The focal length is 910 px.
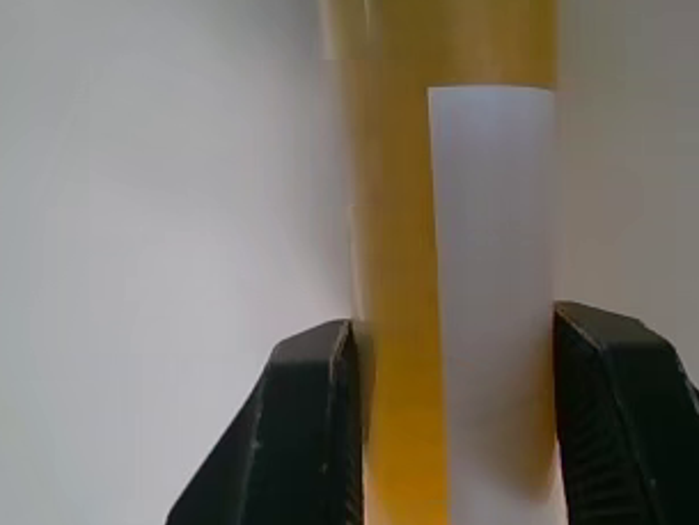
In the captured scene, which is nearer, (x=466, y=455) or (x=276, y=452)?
(x=276, y=452)

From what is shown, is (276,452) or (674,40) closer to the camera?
(276,452)

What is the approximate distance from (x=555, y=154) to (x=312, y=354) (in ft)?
0.110

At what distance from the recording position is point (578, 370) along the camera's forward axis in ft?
0.291

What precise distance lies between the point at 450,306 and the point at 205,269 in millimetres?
43

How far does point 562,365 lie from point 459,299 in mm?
14

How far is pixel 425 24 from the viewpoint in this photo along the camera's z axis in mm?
88

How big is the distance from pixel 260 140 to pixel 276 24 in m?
0.015

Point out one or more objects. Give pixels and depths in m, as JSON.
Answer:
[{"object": "yellow tube", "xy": [441, 225], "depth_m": 0.090}]

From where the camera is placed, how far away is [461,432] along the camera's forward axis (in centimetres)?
9.4

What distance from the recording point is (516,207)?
0.091 m

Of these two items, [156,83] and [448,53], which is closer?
[448,53]

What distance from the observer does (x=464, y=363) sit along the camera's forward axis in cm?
9.2

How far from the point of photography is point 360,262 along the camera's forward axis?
98 millimetres

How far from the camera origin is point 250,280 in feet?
0.394

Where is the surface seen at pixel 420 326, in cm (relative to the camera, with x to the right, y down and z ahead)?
(0.7, 0.7, 9.3)

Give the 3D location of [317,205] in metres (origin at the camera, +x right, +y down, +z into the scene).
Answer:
(-0.004, -0.007, 0.116)

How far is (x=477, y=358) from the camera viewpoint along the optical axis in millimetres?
92
